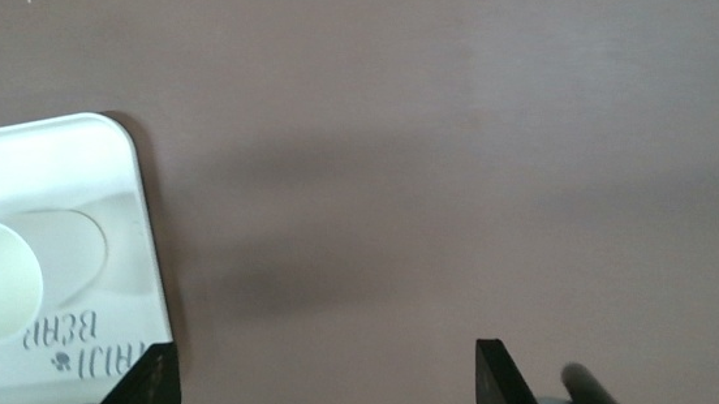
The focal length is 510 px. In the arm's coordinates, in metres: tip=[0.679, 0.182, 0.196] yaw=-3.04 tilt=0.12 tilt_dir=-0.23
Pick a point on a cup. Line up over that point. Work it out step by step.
Cup: pixel (31, 248)
Spot straight below the gripper: (374, 227)
Error right in the image ~ -0.196 m
Error up in the image ~ 0.003 m
Image right, in the arm's axes = (cos(yaw), sin(yaw)) = (cos(-3.04), sin(-3.04)) = (-0.995, -0.101)
Image up, in the arm's axes = (-sin(yaw), cos(yaw)) = (0.101, -0.995)
Move = error right * image right + error up * image up = -0.196 * (-0.995, -0.101) + 0.003 * (0.101, -0.995) = (0.195, 0.017) m
Goal = tip + move = (0.679, 0.182) + (0.195, 0.017) = (0.874, 0.199) m
Length of the move = sqrt(0.195**2 + 0.017**2) = 0.196 m
Lined up to begin with (within 0.02 m)? 0.196 >= 0.02, so no
